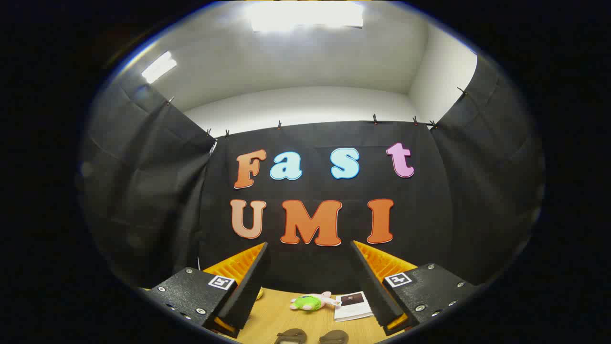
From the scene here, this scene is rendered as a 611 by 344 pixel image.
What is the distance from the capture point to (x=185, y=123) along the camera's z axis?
1019 millimetres

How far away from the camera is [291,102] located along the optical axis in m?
2.256

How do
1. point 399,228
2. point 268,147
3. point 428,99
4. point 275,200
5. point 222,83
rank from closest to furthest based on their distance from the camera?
point 399,228
point 275,200
point 268,147
point 428,99
point 222,83

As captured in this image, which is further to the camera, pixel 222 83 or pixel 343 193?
pixel 222 83

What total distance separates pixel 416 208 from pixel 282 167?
97.2 centimetres

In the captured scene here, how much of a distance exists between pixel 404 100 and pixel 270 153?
265.5 centimetres

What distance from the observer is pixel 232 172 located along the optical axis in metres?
1.210

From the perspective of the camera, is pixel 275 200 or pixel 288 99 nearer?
pixel 275 200

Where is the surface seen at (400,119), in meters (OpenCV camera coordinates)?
(1.381, -1.032, 1.938)

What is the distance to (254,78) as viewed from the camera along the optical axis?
2.079 meters

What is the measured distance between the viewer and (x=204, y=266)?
84.9 centimetres

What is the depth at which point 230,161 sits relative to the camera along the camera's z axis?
1.278 metres

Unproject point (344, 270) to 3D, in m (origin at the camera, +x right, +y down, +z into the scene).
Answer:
(0.198, 0.605, 0.739)

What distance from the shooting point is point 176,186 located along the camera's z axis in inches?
34.40

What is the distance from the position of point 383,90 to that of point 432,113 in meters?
1.121

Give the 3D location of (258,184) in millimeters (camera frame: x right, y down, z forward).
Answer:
(-377, 49, 1102)

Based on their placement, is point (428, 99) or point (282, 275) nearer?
point (282, 275)

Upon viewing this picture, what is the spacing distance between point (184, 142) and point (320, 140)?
1.197 m

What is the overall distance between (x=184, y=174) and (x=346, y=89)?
2836 mm

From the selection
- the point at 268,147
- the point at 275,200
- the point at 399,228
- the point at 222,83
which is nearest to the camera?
the point at 399,228

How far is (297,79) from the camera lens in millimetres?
2206

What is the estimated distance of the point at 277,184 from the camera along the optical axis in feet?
3.502

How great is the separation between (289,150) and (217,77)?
2485mm
